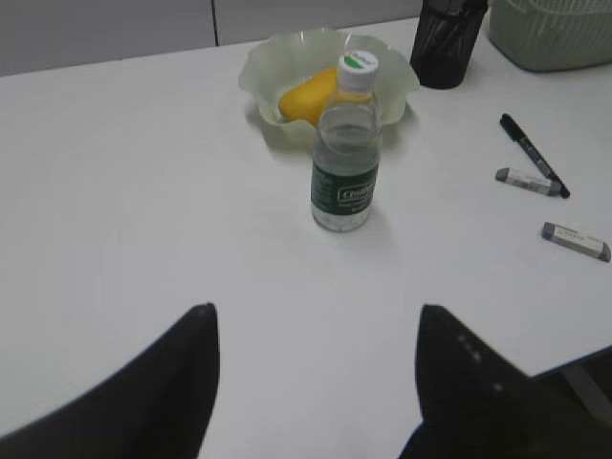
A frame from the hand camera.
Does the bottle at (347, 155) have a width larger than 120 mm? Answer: no
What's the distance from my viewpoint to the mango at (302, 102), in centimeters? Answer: 53.6 cm
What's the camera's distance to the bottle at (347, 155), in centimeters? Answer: 39.2 cm
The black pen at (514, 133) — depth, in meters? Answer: 0.571 m
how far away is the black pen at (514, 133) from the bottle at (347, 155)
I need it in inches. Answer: 11.2 in
